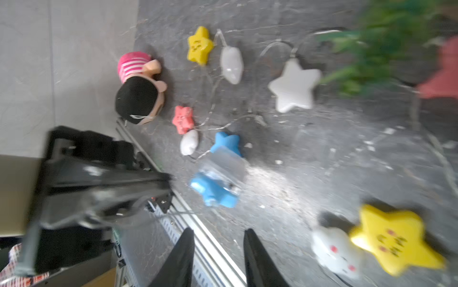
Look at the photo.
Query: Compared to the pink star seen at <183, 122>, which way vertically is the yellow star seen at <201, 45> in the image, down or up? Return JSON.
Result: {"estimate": "up"}
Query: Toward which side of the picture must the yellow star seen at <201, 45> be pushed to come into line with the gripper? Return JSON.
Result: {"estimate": "right"}
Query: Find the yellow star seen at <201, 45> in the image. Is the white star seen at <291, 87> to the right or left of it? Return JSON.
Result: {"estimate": "right"}
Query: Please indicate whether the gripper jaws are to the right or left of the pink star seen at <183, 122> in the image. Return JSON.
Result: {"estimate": "right"}
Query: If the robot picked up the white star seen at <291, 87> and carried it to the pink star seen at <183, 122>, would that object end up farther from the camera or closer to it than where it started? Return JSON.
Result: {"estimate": "farther"}
